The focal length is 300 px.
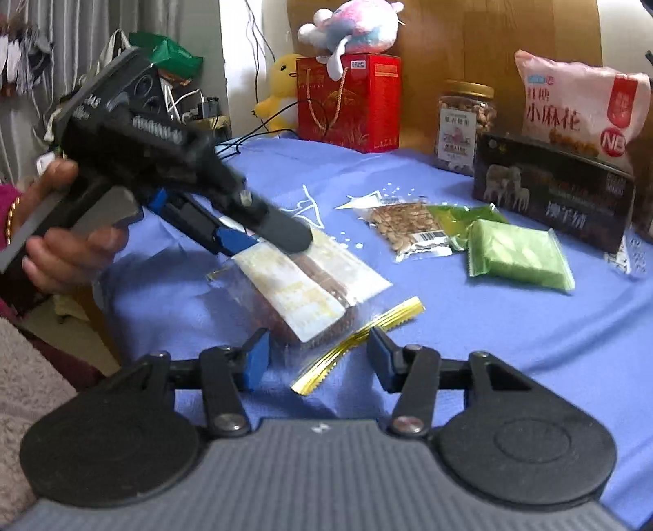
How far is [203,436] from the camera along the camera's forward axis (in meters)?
0.05

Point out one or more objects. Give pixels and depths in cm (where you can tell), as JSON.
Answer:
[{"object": "light green packet", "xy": [518, 255], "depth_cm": 18.8}, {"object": "nut jar", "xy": [463, 122], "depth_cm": 39.6}, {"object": "pink snack bag", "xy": [579, 110]}, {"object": "plush toy", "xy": [350, 32], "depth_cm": 41.5}, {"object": "blue cloth", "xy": [509, 339], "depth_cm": 14.5}, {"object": "black box", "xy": [550, 191], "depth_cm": 24.9}]

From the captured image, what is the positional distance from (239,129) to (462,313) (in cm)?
85.3

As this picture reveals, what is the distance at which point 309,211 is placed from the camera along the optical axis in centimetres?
29.6

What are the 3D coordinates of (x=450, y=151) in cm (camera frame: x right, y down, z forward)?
(21.6, -17.9, 43.5)

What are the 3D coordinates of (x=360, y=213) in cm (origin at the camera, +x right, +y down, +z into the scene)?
(4.4, -4.9, 30.0)

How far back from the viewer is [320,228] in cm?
27.5

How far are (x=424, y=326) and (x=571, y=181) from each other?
0.798 feet

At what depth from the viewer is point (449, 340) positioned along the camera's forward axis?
15.4 centimetres

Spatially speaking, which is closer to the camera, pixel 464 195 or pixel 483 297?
pixel 483 297

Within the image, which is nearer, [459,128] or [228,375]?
[228,375]

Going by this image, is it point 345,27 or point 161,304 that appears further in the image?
point 345,27

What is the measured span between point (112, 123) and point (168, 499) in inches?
5.86

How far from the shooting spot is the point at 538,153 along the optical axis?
0.807 ft

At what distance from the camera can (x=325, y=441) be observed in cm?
5.2

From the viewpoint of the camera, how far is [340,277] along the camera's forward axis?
16.6 centimetres

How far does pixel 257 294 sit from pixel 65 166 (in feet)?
0.47

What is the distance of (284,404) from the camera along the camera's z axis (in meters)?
0.13
